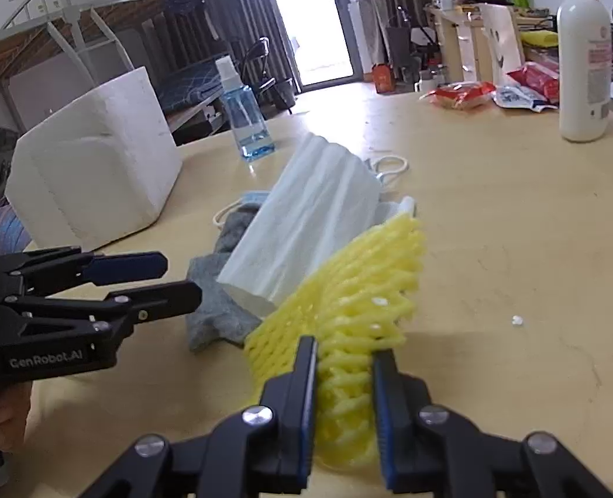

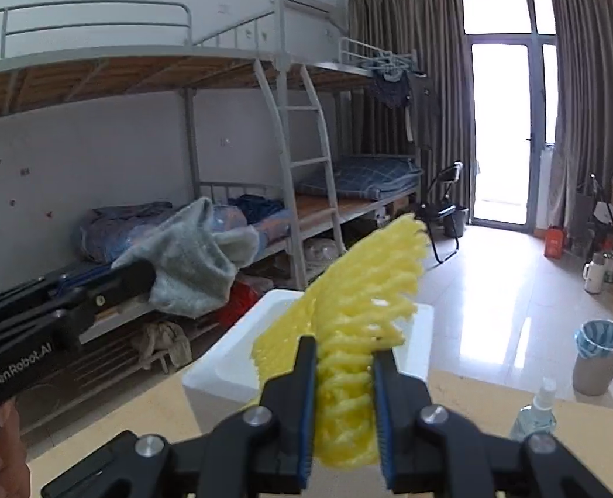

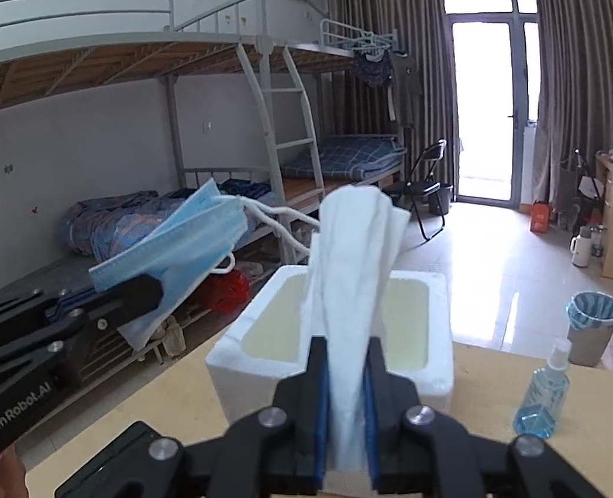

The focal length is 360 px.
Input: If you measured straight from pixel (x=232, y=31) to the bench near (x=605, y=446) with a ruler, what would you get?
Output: Roughly 326.0 cm.
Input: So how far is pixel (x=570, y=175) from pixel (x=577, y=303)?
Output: Roughly 168.2 cm.
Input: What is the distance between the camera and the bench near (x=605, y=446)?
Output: Roughly 24.0 cm.
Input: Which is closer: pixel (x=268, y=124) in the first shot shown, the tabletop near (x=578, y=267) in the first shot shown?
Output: The tabletop near (x=578, y=267) in the first shot shown.
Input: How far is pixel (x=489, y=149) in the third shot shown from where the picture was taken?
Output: Roughly 320.3 cm.
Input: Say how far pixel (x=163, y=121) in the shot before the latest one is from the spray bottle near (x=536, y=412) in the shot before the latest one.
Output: Roughly 263.8 cm.
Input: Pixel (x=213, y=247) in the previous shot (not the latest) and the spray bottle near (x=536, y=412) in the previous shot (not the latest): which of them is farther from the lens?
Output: The spray bottle near (x=536, y=412) in the previous shot (not the latest).
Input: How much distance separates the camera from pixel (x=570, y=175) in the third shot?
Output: Roughly 231.4 cm.
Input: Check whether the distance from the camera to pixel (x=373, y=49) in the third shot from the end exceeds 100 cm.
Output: Yes.
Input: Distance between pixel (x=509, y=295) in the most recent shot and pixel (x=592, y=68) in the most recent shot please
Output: Roughly 234.2 cm.
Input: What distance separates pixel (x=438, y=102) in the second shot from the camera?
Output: Roughly 320.3 cm.
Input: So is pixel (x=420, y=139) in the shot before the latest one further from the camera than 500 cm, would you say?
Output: No.
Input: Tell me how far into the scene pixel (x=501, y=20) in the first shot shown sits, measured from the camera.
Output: Roughly 62.7 cm.
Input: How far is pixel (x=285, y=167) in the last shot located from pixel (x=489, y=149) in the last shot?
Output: Roughly 205.1 cm.
